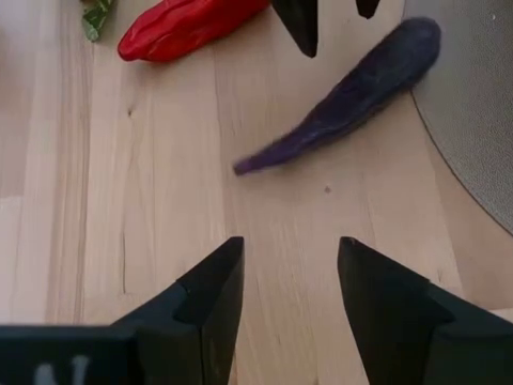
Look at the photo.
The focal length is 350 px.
(1) If the dark eggplant were pushed straight toward the red pepper at (180, 25), which way would it move from the camera's view, left or right?
Solution: left
(2) Moving sideways at a steady speed, the dark eggplant would exit the picture quickest by heading which way, left or right?
Solution: right
